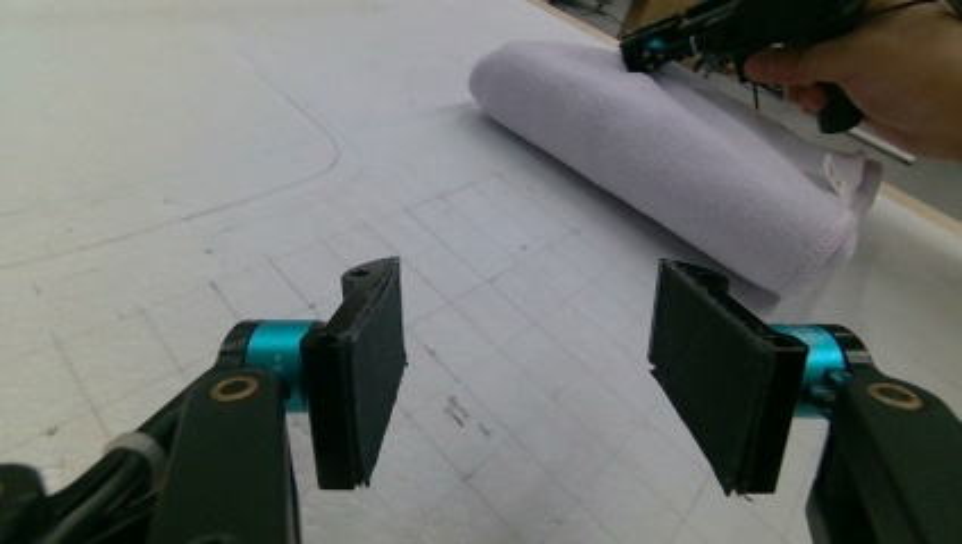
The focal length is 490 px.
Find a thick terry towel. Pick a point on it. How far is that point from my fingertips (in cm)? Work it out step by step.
Where the fingertips would meet: at (523, 304), depth ≈ 11.4 cm
Thick terry towel: at (758, 198), depth ≈ 20.3 cm
Forward = object depth - fingertip depth = 20.3 - 11.4 = 8.9 cm
Right of the fingertips ≈ 10.5 cm
Down from the fingertips ≈ -3.8 cm
Total distance = √(forward² + right² + down²) = √(8.9² + 10.5² + (-3.8)²) = 14.3 cm
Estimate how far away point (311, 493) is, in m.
0.116
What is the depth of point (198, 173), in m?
0.186
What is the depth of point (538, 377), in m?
0.158
